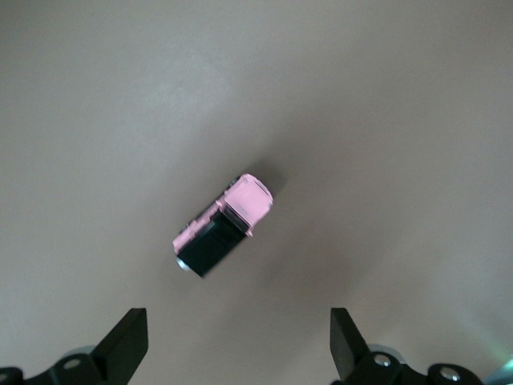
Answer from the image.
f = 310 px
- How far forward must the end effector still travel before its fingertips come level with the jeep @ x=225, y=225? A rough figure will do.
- 0.18m
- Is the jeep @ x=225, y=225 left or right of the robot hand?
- left
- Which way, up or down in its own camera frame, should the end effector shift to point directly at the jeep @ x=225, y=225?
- up
